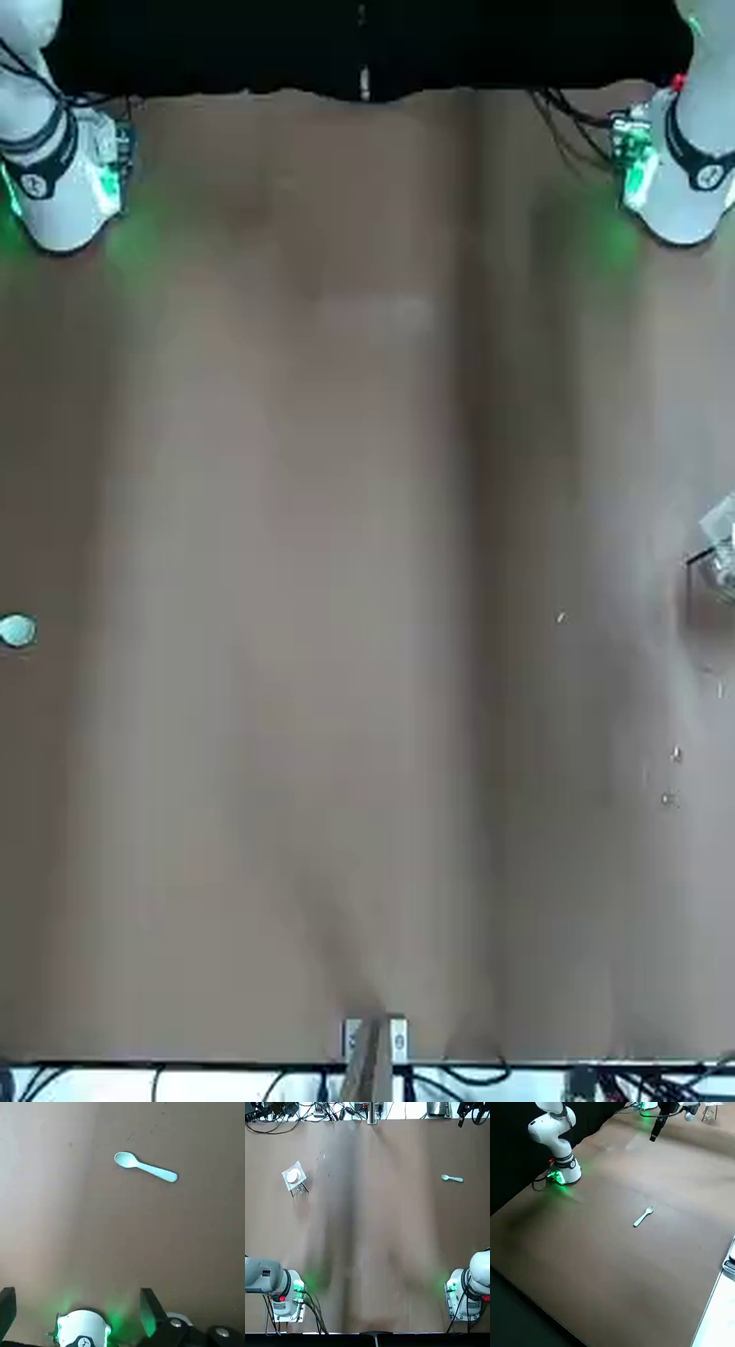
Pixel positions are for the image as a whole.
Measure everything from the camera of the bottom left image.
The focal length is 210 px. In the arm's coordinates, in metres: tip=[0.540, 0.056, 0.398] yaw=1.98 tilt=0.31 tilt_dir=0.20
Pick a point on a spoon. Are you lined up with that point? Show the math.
Spoon: at (146, 1168)
Where the gripper would land: (99, 1172)
Offset right in the image ≈ 0.111 m
Offset up in the image ≈ 0.010 m
Image right, in the arm's axes = (cos(yaw), sin(yaw)) = (cos(1.98), sin(1.98)) = (-0.398, 0.917)
Image up, in the arm's axes = (-sin(yaw), cos(yaw)) = (-0.917, -0.398)
Move = offset right · image right + offset up · image up = 0.111 · (-0.398, 0.917) + 0.010 · (-0.917, -0.398) = (-0.053, 0.098) m
New position = tip + move = (0.540, 0.056) + (-0.053, 0.098) = (0.487, 0.154) m
Distance to move = √((-0.053)² + 0.098²) = 0.111 m
Lined up (within 0.02 m)? 0.111 ≥ 0.02, so no
